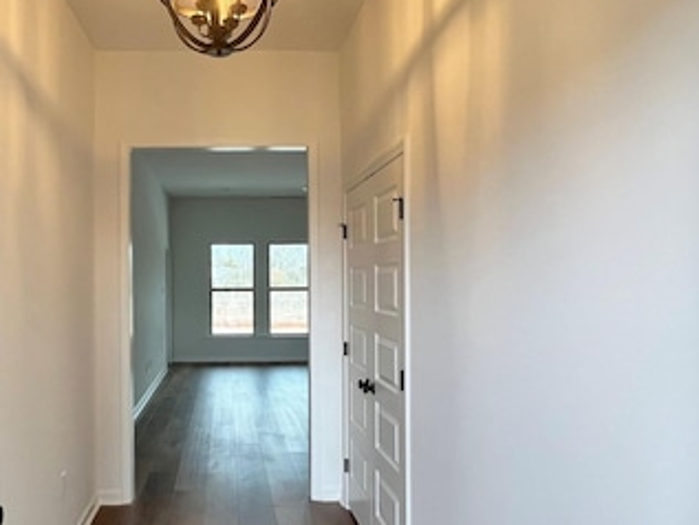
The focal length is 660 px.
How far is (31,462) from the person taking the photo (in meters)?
2.51

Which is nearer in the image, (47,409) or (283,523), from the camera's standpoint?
(47,409)

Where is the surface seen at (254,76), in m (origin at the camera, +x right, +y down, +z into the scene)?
(-0.62, -1.17, 4.14)

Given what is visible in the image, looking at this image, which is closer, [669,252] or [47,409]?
[669,252]

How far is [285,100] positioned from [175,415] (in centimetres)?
395

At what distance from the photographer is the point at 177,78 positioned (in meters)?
4.04

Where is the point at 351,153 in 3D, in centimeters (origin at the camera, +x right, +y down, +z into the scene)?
(-1, -63, 389)

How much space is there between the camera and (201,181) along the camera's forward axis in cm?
918

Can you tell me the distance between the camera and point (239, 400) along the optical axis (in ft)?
25.3

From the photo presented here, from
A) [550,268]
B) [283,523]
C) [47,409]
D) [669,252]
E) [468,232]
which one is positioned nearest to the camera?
[669,252]

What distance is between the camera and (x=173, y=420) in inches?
256

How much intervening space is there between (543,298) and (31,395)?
2021 mm

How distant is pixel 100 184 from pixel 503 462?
9.92 ft

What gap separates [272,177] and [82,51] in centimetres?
525

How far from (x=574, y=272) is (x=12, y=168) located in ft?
6.57

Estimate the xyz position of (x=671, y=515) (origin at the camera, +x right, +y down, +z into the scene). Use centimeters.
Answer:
(54, 43, 121)

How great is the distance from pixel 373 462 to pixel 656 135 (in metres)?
2.49

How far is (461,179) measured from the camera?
2194 millimetres

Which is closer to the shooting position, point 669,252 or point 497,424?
point 669,252

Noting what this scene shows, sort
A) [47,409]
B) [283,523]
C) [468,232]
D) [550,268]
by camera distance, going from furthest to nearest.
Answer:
[283,523] > [47,409] > [468,232] > [550,268]

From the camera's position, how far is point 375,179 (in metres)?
3.33

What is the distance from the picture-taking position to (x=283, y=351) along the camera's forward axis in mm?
11097

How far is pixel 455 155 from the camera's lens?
2249 mm
